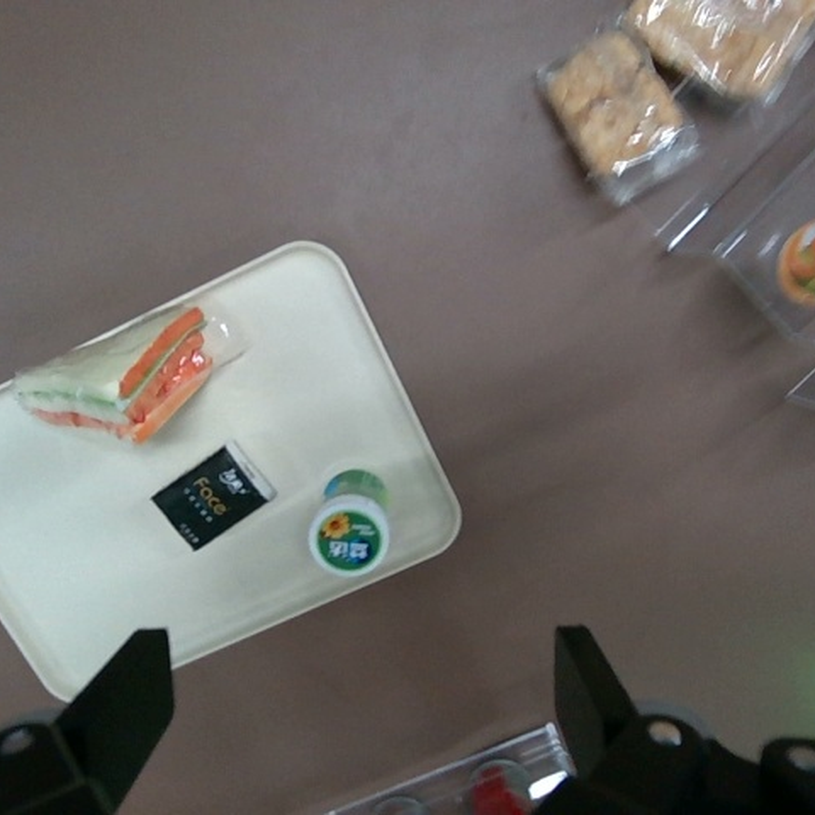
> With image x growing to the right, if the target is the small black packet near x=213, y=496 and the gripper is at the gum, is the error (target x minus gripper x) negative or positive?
negative
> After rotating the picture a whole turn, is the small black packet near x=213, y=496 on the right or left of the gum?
left
